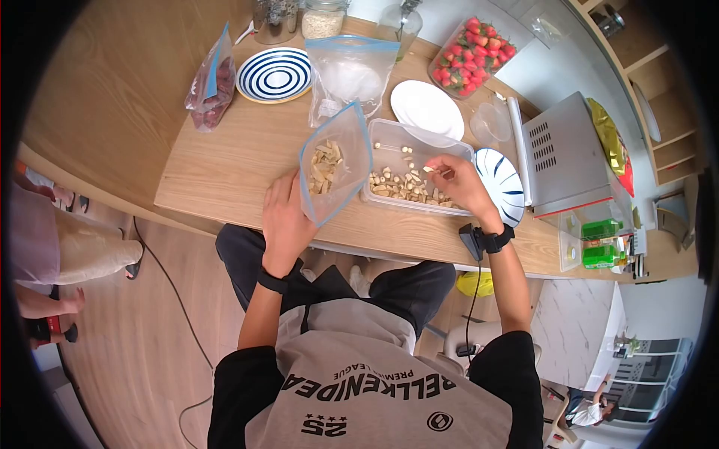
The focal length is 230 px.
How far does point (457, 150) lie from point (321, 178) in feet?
1.048

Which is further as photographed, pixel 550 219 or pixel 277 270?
pixel 550 219

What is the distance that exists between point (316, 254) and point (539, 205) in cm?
104.0

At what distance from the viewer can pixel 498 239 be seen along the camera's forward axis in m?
0.330

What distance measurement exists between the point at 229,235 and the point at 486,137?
0.786m

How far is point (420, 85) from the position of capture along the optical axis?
49.3 cm

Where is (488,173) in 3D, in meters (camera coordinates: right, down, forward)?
(0.316, -0.129, 0.498)

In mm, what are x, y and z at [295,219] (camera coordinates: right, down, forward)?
(-97, -9, 334)

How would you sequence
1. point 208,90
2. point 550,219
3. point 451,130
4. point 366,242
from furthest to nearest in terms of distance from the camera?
point 550,219 → point 451,130 → point 366,242 → point 208,90

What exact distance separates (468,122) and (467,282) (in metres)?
1.134

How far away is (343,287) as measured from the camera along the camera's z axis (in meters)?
0.654

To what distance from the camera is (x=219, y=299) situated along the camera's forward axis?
102.5 centimetres

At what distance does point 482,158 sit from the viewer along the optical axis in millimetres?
489

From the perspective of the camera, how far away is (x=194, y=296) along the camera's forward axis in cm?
97.9

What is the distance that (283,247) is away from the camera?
1.097 feet

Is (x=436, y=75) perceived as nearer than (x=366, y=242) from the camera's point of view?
No

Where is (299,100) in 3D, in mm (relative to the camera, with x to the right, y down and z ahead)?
(-127, -257, 412)

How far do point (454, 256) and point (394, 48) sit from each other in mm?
410

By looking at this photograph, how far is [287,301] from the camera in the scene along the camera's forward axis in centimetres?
53.6

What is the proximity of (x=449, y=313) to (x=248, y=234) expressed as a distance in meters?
1.344

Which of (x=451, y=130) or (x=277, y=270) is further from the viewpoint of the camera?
(x=451, y=130)

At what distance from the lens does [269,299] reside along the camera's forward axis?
13.29 inches

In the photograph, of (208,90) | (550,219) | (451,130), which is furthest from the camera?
(550,219)
